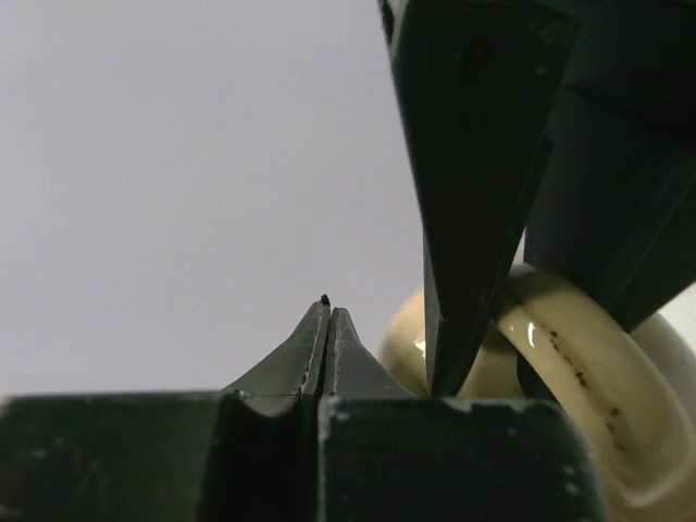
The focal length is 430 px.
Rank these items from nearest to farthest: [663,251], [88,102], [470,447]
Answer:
1. [470,447]
2. [663,251]
3. [88,102]

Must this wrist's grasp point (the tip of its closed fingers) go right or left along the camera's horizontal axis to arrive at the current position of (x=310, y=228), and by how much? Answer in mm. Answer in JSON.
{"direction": "left", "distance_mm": 46}

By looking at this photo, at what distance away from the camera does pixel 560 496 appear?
0.029 metres

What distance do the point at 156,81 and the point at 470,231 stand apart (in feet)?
2.083

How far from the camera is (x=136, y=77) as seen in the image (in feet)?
1.896

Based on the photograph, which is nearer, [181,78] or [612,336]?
[612,336]

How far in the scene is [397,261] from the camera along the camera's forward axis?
63.4cm

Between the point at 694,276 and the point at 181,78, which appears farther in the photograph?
the point at 181,78

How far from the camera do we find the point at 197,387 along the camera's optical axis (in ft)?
2.063

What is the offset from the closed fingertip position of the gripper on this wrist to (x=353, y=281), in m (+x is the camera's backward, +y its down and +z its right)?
(-0.484, 0.005, 0.017)

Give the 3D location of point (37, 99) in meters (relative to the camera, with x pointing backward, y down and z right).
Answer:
(-0.573, -0.225, -0.418)

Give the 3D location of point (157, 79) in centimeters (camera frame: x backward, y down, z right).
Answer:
(-58.1, -25.5, -25.9)

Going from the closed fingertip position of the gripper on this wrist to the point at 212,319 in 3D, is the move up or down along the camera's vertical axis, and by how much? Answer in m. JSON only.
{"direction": "down", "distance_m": 0.061}

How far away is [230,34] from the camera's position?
0.590 meters

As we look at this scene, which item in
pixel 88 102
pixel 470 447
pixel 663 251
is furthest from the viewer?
pixel 88 102

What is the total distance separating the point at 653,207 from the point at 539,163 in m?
0.018

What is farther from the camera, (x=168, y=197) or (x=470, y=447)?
(x=168, y=197)

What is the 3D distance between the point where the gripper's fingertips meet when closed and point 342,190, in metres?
0.491

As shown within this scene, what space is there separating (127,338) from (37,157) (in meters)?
0.280

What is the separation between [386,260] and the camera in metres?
0.633

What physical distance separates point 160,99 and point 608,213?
0.636m

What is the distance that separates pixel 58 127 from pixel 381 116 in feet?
1.472

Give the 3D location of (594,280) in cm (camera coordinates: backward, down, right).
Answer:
(-7.5, 0.3, 4.4)

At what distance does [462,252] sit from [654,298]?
0.121ft

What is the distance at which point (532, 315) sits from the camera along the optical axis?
77mm

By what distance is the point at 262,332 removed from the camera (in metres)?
0.630

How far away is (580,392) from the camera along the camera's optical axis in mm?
73
